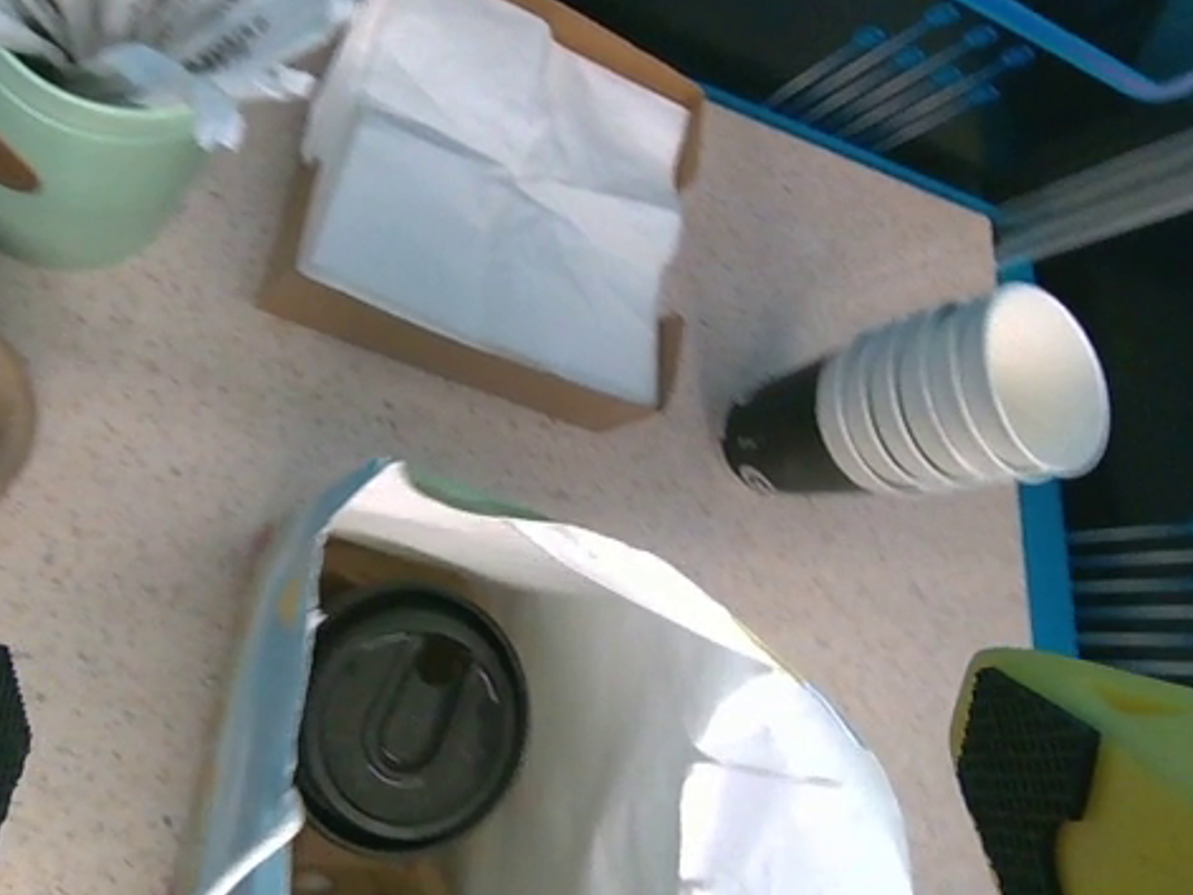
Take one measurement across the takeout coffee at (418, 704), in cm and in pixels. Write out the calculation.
Physical size ≈ 8.4 cm
Edge pixels: (393, 854), (437, 592)
Size in pixels = √((437 - 393)² + (854 - 592)²) = 266 px
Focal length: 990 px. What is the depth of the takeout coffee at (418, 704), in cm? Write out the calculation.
Distance from the camera = focal length · physical size / size in pixels = 990 · 8.4 / 266 = 31.3 cm
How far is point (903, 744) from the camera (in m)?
0.601
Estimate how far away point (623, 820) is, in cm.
27.4
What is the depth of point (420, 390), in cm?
50.8
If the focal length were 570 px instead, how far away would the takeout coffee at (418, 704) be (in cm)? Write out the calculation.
Distance from the camera = focal length · physical size / size in pixels = 570 · 8.4 / 266 = 18.0 cm
